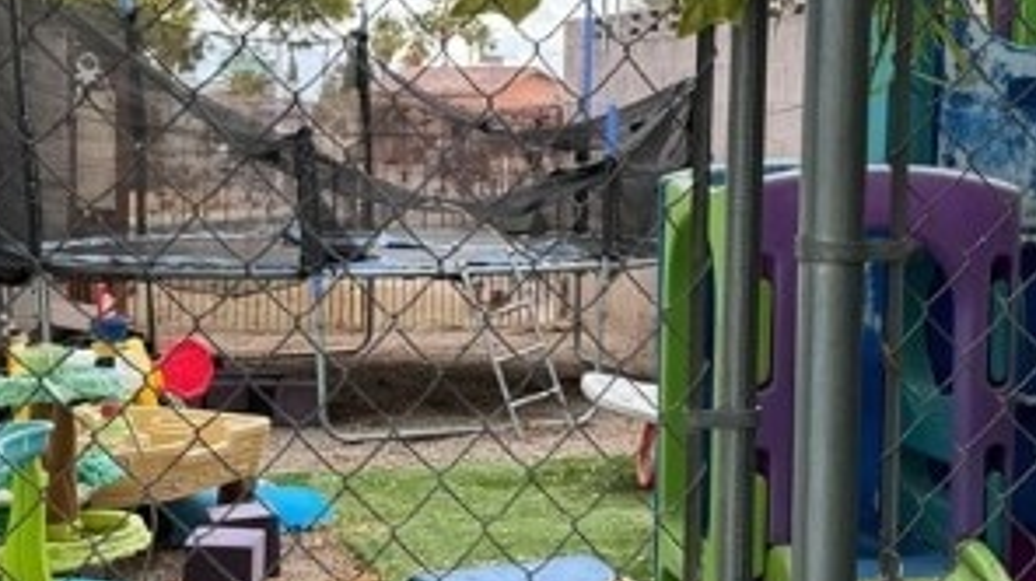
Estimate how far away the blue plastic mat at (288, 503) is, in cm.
619.5
